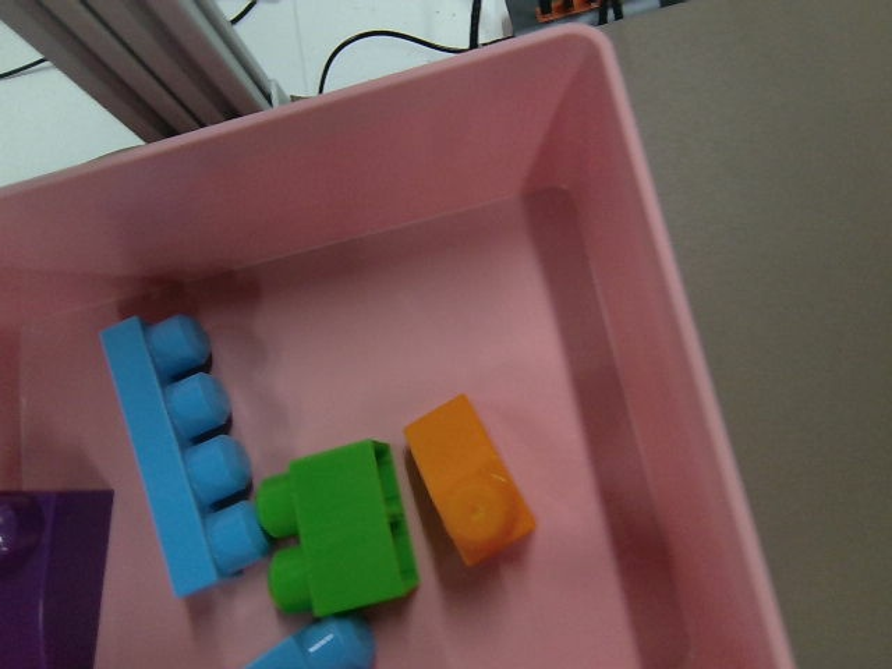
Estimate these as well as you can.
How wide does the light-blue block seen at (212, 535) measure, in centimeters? 4.0 cm
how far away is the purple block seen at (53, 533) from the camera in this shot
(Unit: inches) 11.3 in
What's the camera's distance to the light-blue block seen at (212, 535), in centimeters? 27.5 cm
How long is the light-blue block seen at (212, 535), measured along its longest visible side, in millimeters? 119 mm
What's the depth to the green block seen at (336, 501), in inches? 10.5 in
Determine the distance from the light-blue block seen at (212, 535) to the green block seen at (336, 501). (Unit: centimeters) 5.8 cm
